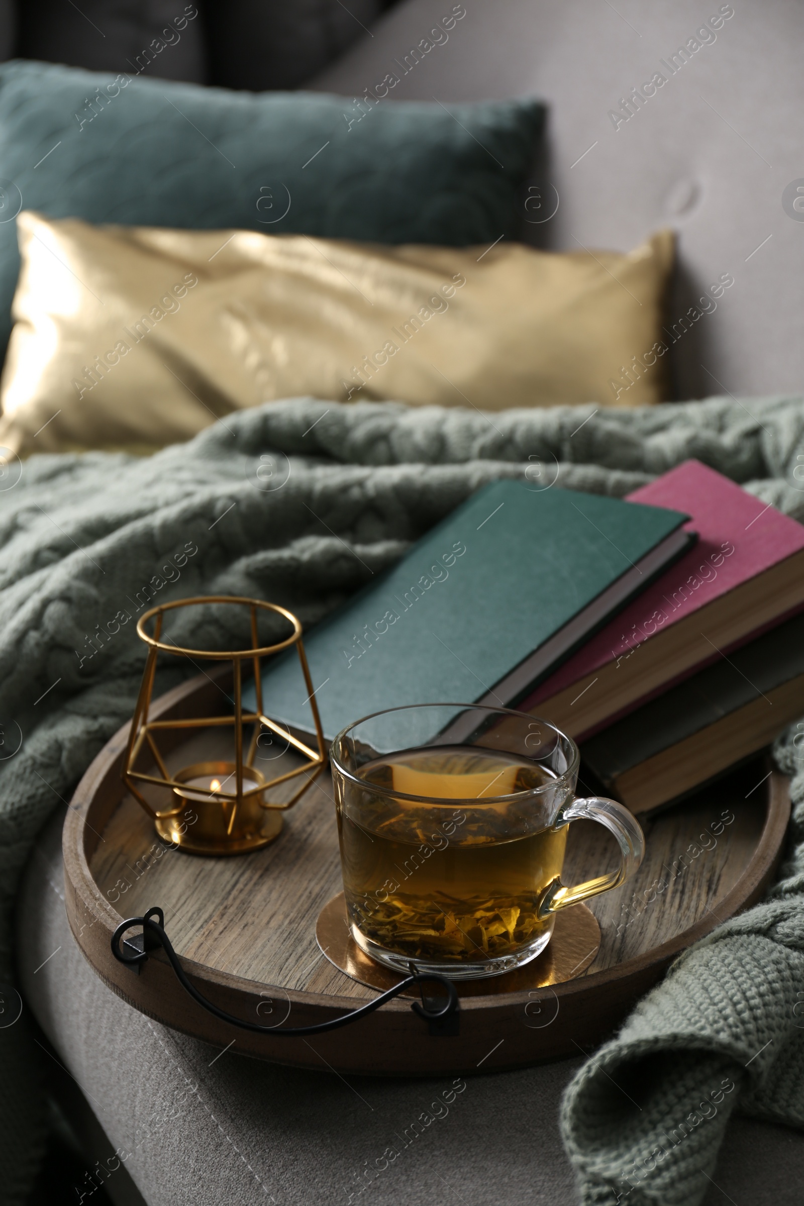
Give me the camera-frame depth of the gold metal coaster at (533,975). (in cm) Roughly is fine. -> 57
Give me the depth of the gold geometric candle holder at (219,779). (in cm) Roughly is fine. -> 69
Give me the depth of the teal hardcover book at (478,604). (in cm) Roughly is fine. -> 75
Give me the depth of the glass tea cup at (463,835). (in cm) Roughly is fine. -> 55
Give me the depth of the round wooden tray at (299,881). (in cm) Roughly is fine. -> 64
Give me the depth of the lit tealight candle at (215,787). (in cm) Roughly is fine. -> 67
